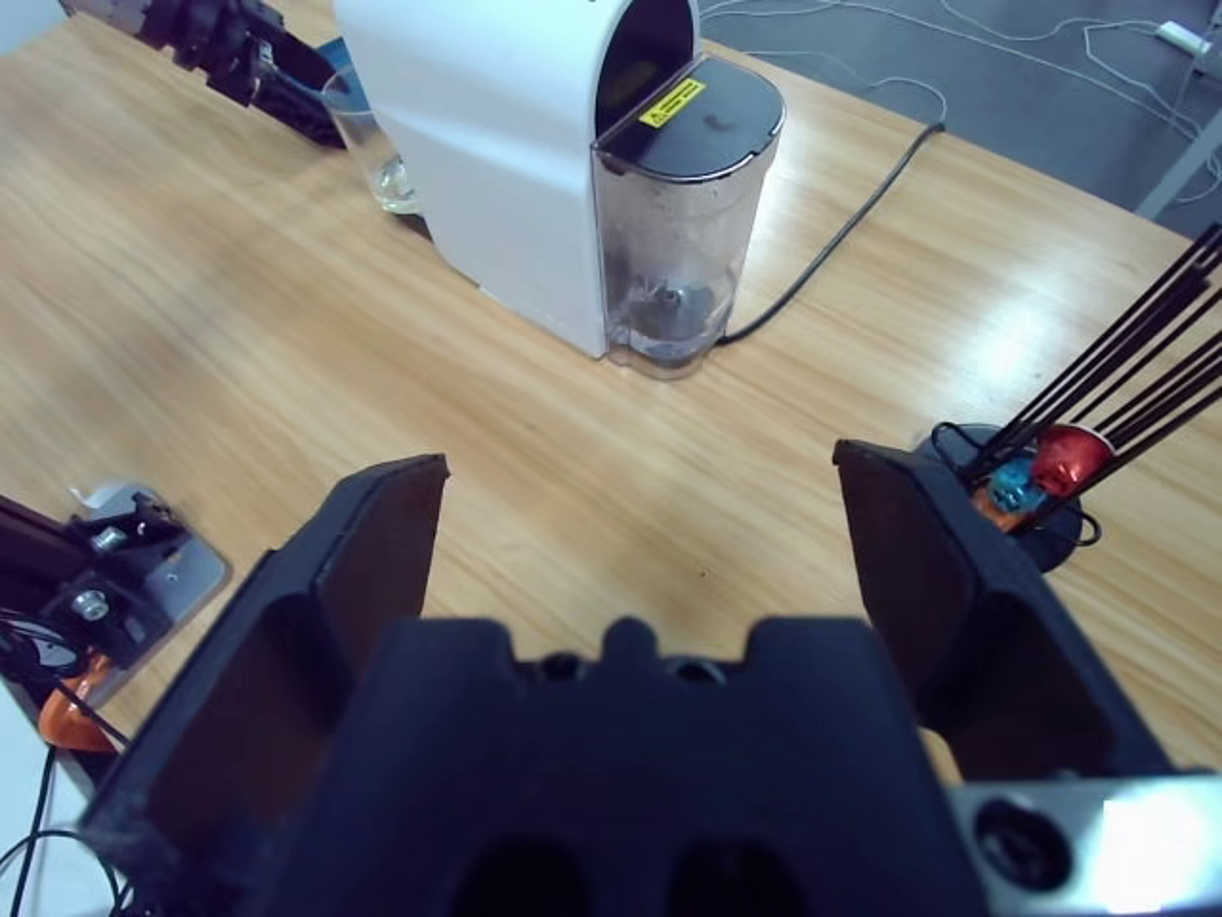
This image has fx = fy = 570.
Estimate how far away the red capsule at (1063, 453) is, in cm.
26.2
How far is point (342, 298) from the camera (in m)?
0.462
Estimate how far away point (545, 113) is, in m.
0.283
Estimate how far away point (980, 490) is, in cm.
34.4
